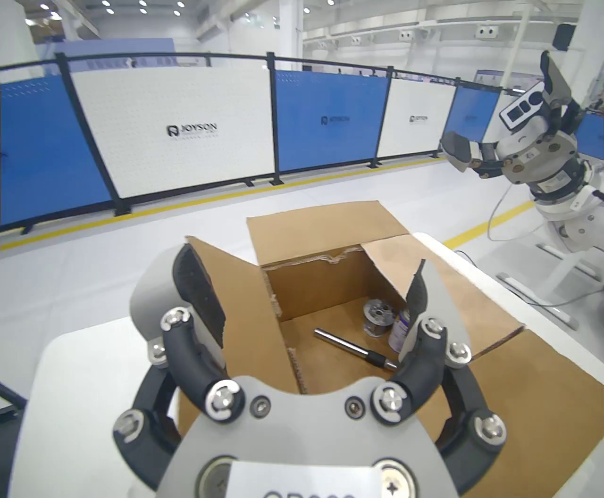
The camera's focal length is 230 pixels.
Tell me which of the point at 291,178 and the box near 326,231 is more distant from the lens. -> The point at 291,178
Estimate depth: the point at 344,115. -> 2.51 m
Determine whether the point at 537,226 or the point at 92,149 is closer to the camera. -> The point at 92,149
Could you check if the point at 170,163 is closer to the camera than 0.88 m? (Y/N) -> N
Is distance camera to the point at 218,87 smaller than 3 m? (Y/N) -> Y
Estimate how far from the lens the point at 279,64 is. -> 1.94 m
Between the point at 279,64 and the box near 326,231, how far is it? -> 2.24 m
